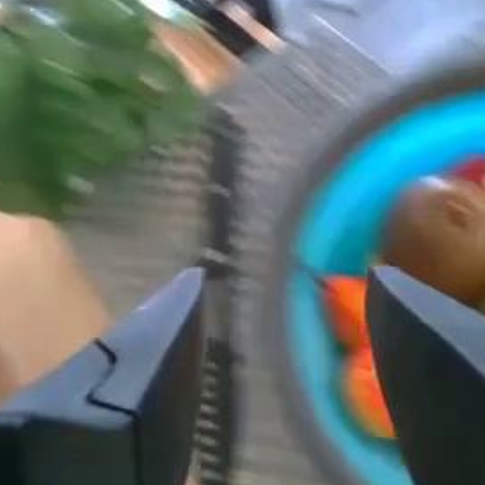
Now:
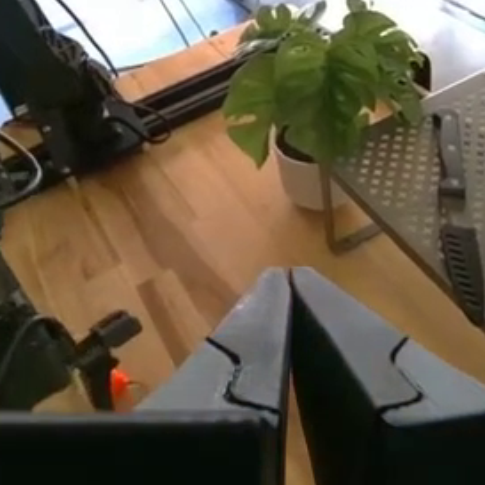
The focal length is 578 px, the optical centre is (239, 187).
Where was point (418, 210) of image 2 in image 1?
hidden
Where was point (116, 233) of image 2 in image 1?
out of view
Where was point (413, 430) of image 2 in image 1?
on the gripper
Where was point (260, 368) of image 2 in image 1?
on the gripper
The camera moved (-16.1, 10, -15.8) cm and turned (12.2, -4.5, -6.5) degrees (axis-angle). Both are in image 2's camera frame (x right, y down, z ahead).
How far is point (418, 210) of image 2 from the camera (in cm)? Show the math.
In image 1: hidden, so can't triangulate
Depth by eye: about 44.0 cm
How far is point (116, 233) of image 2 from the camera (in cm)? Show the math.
In image 1: out of view, so can't triangulate
Depth by eye: about 66.7 cm
